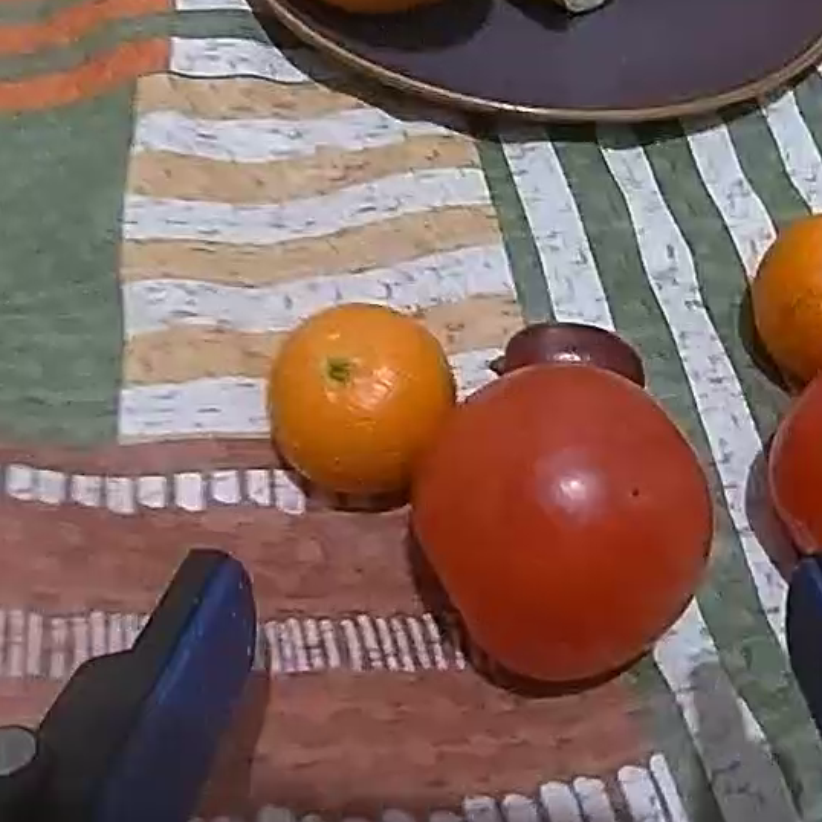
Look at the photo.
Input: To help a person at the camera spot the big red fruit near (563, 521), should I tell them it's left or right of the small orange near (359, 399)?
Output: Right
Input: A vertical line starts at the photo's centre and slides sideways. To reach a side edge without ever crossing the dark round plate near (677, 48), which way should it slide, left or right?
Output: Left
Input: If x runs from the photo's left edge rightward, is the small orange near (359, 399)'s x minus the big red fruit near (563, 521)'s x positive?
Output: No
